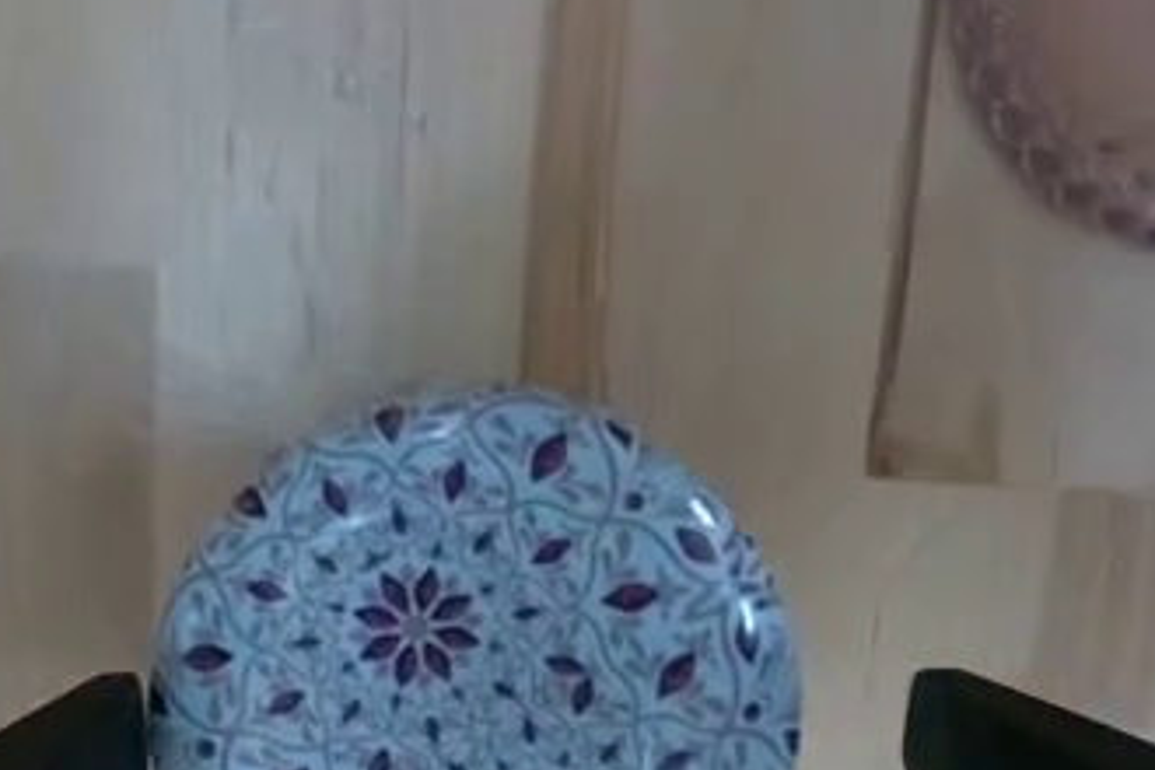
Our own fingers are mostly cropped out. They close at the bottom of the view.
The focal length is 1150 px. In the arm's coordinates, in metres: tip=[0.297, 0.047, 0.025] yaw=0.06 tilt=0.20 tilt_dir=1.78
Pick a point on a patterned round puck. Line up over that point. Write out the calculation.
Patterned round puck: pixel (474, 694)
Going straight down, the gripper lands at: (562, 741)
Offset right in the picture ≈ -0.009 m
Offset up in the picture ≈ 0.007 m
Picture right, in the arm's axes = (cos(yaw), sin(yaw)) = (cos(0.06), sin(0.06)) = (0.998, 0.060)
Picture up, in the arm's axes = (-sin(yaw), cos(yaw)) = (-0.060, 0.998)
Move = offset right × picture right + offset up × picture up = -0.009 × (0.998, 0.060) + 0.007 × (-0.060, 0.998) = (-0.009, 0.006) m
Target = tip + move = (0.297, 0.047) + (-0.009, 0.006) = (0.288, 0.053) m
Distance to move = √((-0.009)² + 0.006²) = 0.011 m
Already lined up (within 0.02 m)? 0.011 < 0.02, so yes
